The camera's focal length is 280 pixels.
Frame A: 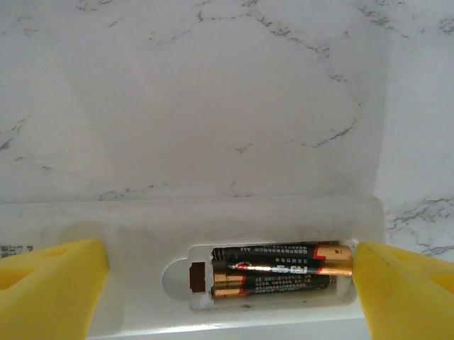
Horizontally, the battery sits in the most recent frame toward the right.
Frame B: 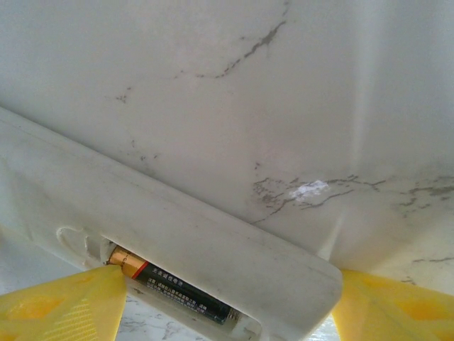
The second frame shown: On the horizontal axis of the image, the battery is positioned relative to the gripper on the left.
